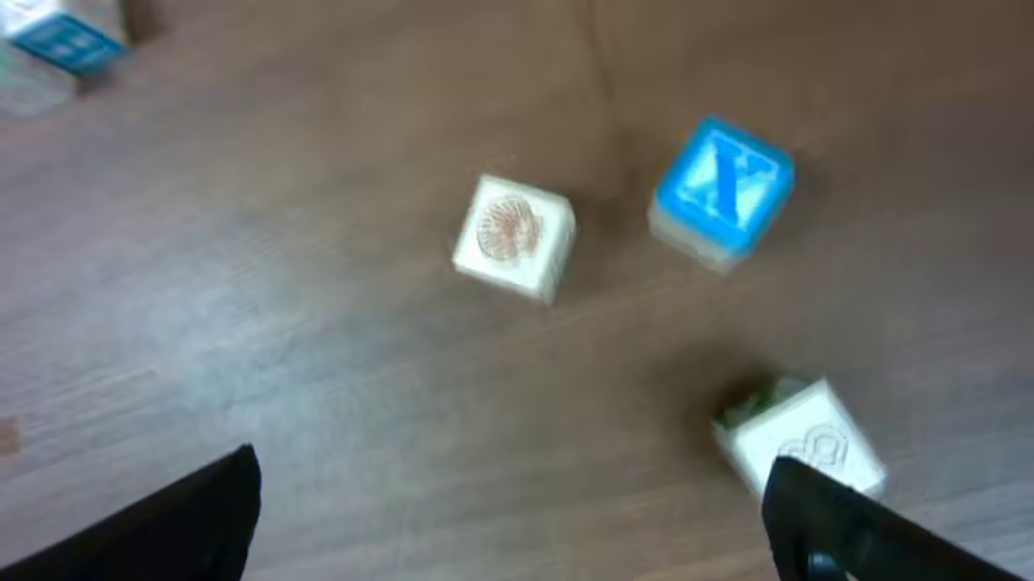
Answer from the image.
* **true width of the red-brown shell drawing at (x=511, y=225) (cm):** 2
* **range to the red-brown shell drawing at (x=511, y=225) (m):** 0.16
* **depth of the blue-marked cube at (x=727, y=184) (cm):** 15
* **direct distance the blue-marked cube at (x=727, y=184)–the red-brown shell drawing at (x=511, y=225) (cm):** 6
